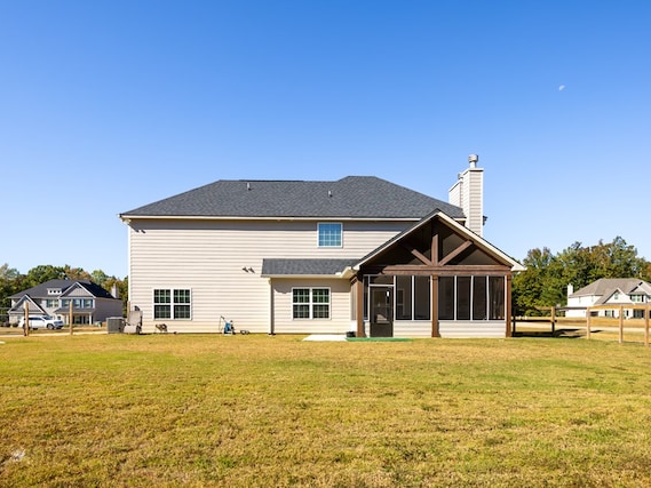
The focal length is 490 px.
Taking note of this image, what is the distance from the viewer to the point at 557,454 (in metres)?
5.22

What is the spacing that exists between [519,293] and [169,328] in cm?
4406

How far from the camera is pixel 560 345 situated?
58.4ft

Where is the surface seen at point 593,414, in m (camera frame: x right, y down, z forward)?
(3.78, 2.41, 6.99)

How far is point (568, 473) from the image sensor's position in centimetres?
469

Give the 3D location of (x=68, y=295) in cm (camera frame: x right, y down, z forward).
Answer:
(-3439, 688, 6559)

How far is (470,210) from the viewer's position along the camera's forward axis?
2486 cm

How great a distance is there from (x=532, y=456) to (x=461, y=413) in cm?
184

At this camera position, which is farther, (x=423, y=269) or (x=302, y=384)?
(x=423, y=269)

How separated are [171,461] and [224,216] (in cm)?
2013

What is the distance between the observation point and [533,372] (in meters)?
11.0

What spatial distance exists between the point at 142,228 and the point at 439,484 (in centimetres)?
2265

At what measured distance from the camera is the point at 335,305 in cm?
2450

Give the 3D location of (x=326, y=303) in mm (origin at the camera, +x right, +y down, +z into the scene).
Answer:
(51, 2951, 24454)

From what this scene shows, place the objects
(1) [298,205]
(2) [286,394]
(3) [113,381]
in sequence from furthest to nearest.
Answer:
(1) [298,205] → (3) [113,381] → (2) [286,394]

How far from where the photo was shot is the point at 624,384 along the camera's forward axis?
9.45 meters

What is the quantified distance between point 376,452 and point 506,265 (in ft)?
57.0

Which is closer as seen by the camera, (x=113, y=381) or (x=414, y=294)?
(x=113, y=381)

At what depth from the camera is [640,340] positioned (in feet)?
68.9

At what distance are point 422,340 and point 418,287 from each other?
97.6 inches

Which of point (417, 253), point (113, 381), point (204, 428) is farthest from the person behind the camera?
point (417, 253)

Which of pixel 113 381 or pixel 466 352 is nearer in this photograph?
pixel 113 381

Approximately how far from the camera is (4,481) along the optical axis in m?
4.39
